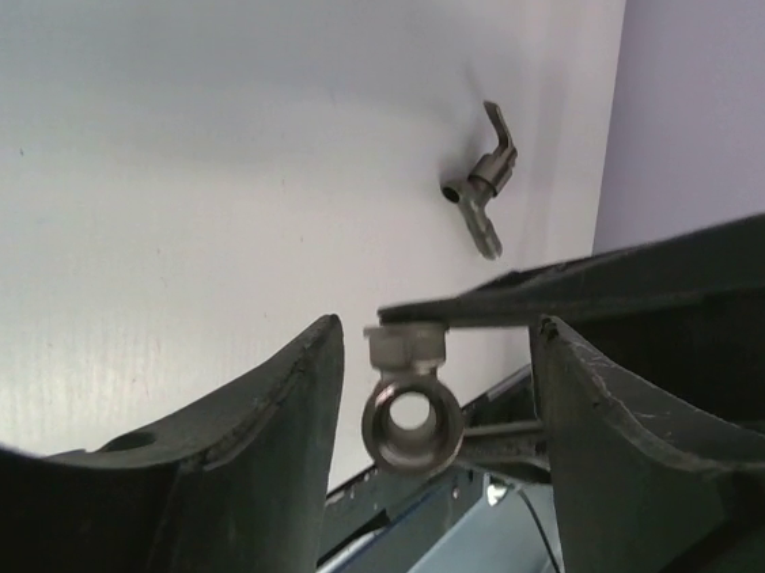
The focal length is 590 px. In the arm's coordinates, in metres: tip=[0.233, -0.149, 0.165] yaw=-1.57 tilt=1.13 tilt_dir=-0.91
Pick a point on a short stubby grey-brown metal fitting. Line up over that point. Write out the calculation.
Short stubby grey-brown metal fitting: pixel (412, 451)
Spot straight below the gripper: (92, 243)
Offset right in the picture ≈ -0.011 m (measured in the arm's xy plane; from this camera angle, the point appears right of the landing spot)
Offset up in the picture ≈ -0.031 m
Picture right, in the arm's axes = (cos(yaw), sin(yaw)) = (cos(-1.57), sin(-1.57)) = (0.001, -1.000)
Picture up, in the arm's axes = (-sin(yaw), cos(yaw)) = (1.000, 0.001)
Move = offset right × picture right + offset up × picture up = -0.011 × (0.001, -1.000) + (-0.031) × (1.000, 0.001) = (-0.031, 0.011) m
New position = tip + move = (0.233, -0.149) + (-0.031, 0.011) = (0.202, -0.138) m
Length of the move = √((-0.031)² + 0.011²) = 0.033 m
Lined up to begin with (within 0.02 m)? 0.033 ≥ 0.02, so no
